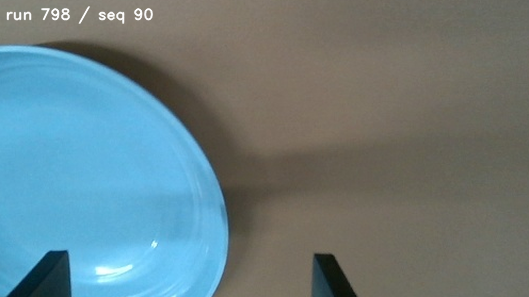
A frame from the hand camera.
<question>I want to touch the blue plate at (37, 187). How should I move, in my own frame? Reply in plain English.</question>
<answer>10 cm to the left, 1 cm up and 8 cm forward.</answer>
